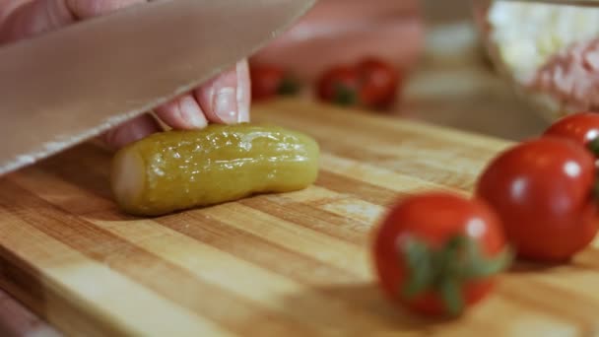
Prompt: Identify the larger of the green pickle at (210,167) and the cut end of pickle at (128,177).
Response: The green pickle.

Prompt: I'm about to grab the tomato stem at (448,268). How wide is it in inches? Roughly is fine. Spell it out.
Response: One inch.

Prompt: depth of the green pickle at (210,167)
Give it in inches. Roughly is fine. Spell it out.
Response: Fifteen inches.

